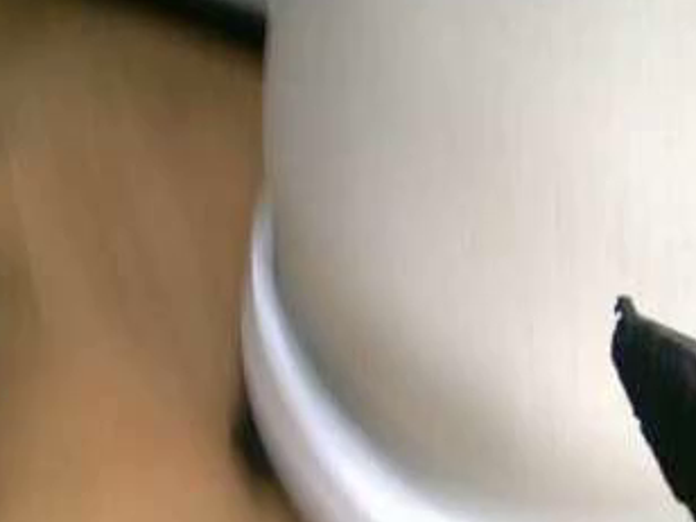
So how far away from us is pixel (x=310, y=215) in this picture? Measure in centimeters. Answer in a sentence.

Looking through the camera, pixel (x=310, y=215) is about 39.6 cm away.

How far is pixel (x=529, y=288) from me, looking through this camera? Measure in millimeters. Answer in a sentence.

Pixel (x=529, y=288) sits 332 mm from the camera.

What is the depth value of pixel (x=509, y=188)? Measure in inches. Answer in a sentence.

Pixel (x=509, y=188) lies at roughly 12.5 in from the camera.

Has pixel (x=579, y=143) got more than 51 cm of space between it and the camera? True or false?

false

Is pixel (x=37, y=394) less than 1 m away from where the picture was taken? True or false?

true

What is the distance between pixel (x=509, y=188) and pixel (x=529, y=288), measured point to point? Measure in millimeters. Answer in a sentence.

The estimated distance from pixel (x=529, y=288) to pixel (x=509, y=188) is 37 mm.

